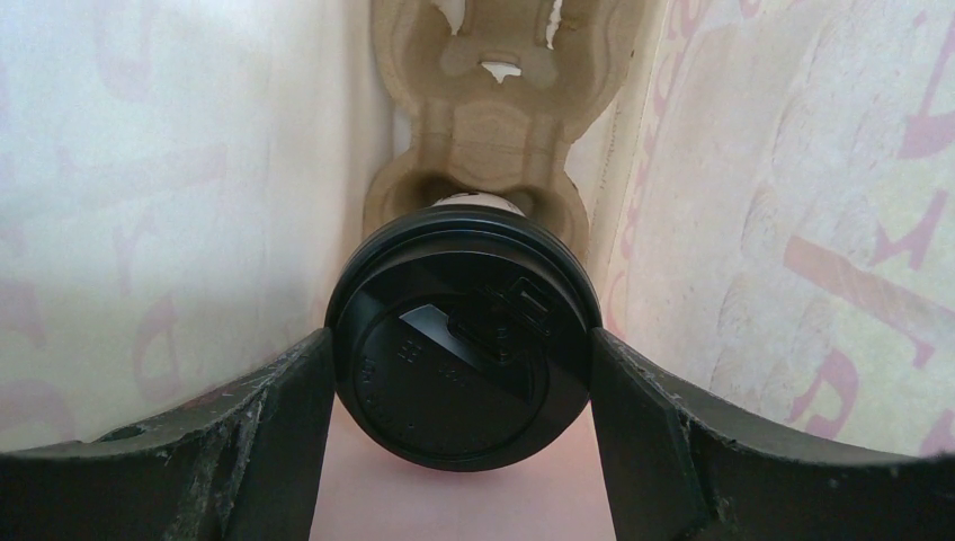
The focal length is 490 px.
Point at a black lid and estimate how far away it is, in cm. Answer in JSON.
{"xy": [462, 316], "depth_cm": 12.7}
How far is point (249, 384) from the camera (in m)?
0.10
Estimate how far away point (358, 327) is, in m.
0.13
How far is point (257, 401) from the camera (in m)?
0.09
